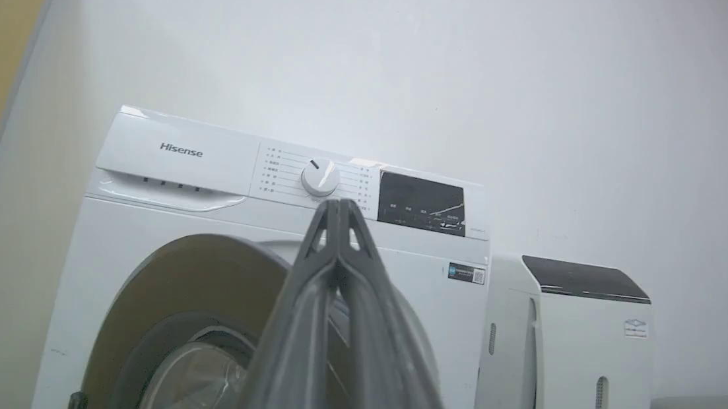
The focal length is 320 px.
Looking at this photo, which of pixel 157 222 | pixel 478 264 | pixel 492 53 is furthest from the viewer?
pixel 492 53

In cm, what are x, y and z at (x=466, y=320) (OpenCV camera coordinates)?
(16.2, 18.5, 53.3)

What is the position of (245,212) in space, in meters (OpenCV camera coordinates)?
(-0.171, 0.011, 0.458)

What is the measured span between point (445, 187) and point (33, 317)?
3.486 ft

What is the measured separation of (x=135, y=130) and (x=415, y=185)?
0.431 metres

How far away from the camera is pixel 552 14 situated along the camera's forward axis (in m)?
1.041

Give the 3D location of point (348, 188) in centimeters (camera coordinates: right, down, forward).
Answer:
(-2.5, -2.6, 50.8)

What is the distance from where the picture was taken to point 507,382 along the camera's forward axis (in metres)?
0.825

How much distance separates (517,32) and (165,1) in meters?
1.088

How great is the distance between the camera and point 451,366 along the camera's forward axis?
0.520m

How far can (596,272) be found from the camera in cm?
87.7

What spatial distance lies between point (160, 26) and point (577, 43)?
4.314 feet

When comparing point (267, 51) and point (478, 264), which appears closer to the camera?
point (478, 264)

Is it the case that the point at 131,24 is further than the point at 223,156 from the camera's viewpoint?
Yes

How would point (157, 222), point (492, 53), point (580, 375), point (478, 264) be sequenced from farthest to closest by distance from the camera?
point (492, 53), point (580, 375), point (478, 264), point (157, 222)

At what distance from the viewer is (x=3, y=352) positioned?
0.739 metres

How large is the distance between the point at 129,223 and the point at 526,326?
33.03 inches

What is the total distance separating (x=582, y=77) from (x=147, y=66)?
134.6cm

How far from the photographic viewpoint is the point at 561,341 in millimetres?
789

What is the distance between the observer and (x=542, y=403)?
75.8cm

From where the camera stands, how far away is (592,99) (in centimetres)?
106.1

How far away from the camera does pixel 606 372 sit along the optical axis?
0.818 meters
